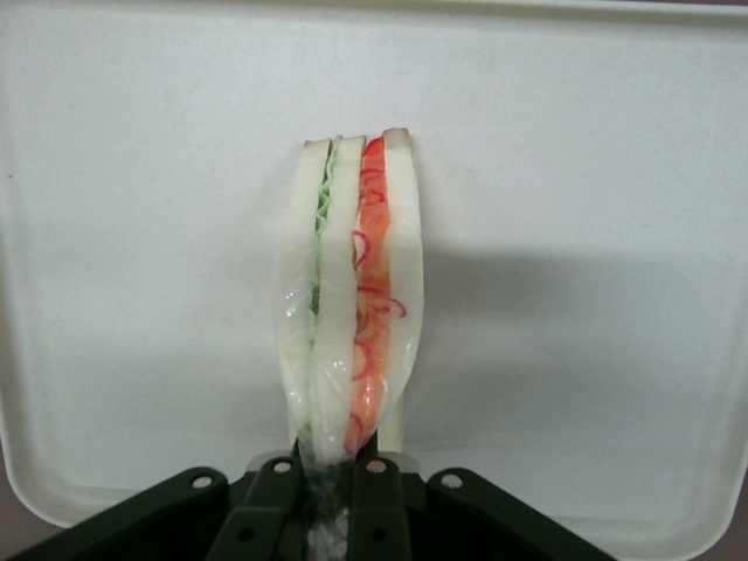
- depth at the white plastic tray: 200mm
